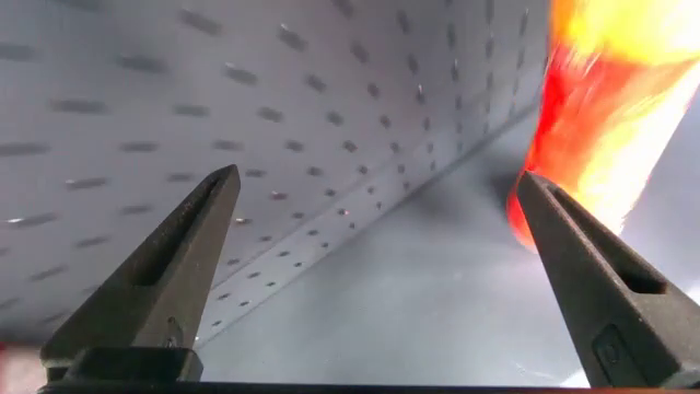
What is the depth value of pixel (348,57)? It's roughly 15.5 cm from the lens.
Now find how far pixel (652,310) is from pixel (346,347). 19.0 cm
Pixel (346,347) and pixel (652,310): which one is nearer to the camera? Pixel (652,310) is nearer the lens.
How far away from the viewer does pixel (679,200) sit? Maybe 22.6 cm.
Tell me how far into the scene pixel (639,240) sits, measured from the camera. Looks like 22.2 cm.
Please compute the straight-line distance between pixel (639,240) and pixel (331,342). About 20.8 cm, straight-line.
Give the depth of pixel (331,342) relative to the camera. Approximately 24.1 cm.
Checking: how far is pixel (406,323) from my camera right now? I'd estimate 23.3 cm.
